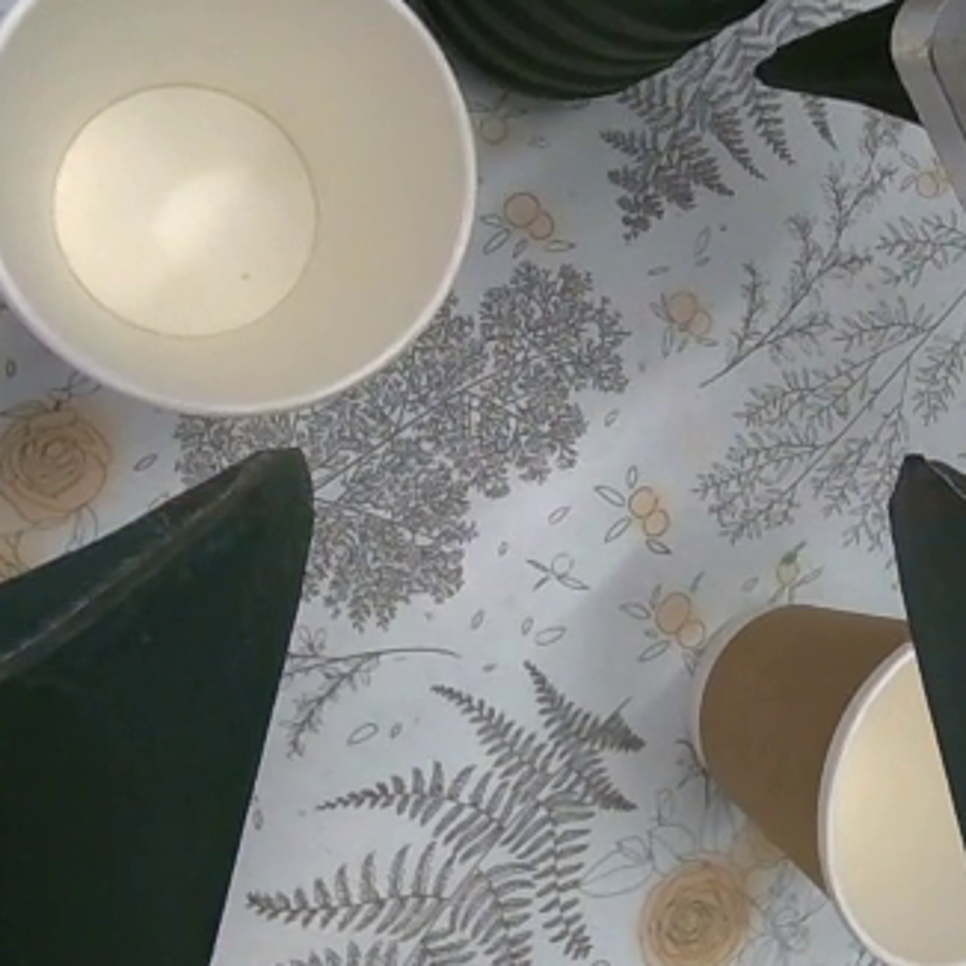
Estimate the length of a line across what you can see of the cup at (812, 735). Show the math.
Actual span ≈ 9.6 cm
Opposite edges: (780, 609), (869, 951)
Span in the image = √((869 − 780)² + (951 − 609)²) = 353 px
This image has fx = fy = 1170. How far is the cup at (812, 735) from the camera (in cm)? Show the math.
Depth = focal length × actual span ÷ span in the image = 1170 × 9.6 ÷ 353 = 31.8 cm
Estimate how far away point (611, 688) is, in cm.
35.3
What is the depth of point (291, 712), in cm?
31.2
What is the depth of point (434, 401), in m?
0.328
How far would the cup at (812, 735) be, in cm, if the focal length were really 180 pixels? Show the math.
Depth = focal length × actual span ÷ span in the image = 180 × 9.6 ÷ 353 = 4.9 cm
